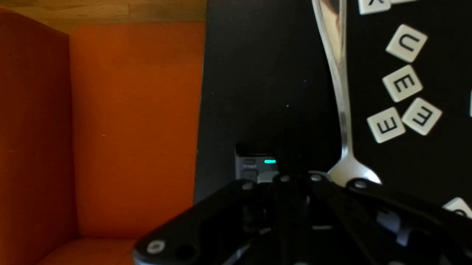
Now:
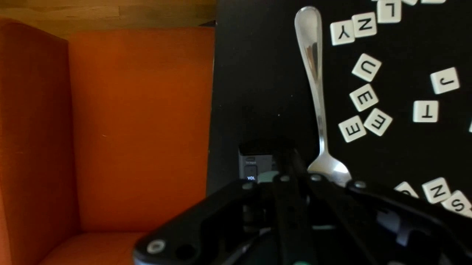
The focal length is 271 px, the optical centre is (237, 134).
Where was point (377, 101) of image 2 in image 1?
[420, 87]
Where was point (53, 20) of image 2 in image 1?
[63, 18]
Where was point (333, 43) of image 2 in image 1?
[361, 11]
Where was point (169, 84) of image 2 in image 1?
[173, 81]
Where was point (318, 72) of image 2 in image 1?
[341, 51]
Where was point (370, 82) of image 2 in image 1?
[411, 63]
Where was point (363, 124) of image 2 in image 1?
[401, 119]
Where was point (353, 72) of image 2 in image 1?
[388, 49]
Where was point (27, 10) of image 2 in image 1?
[38, 9]
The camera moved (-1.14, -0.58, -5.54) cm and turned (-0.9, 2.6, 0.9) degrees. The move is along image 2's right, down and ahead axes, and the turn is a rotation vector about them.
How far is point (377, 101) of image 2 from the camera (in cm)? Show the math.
In image 1: (420, 87)
Lens distortion: small
With the camera's turn undone = (420, 87) rotated by (0.9, -2.6, -0.9) degrees = (402, 81)
Parallax in x = 402 - 377 = 25 px
Pixels from centre = 402 - 237 = 165 px
Depth = (focal length * move right - pixels from centre * move ahead) / parallax = (271 * (-1.14) - 165 * (-5.54)) / 25 = (-308.94 - (-914.1)) / 25 = 605.16 / 25 = 24.2 cm
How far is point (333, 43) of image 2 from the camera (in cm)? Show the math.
In image 1: (361, 11)
Lens distortion: small
With the camera's turn undone = (361, 11) rotated by (0.9, -2.6, -0.9) degrees = (345, 6)
Parallax in y = 6 - 43 = -37 px
Pixels from centre = 6 - 134 = -128 px
Depth = (focal length * move down - pixels from centre * move ahead) / parallax = (271 * (-0.58) - (-128) * (-5.54)) / (-37) = (-157.18 - 709.12) / (-37) = -866.3 / (-37) = 23.4 cm
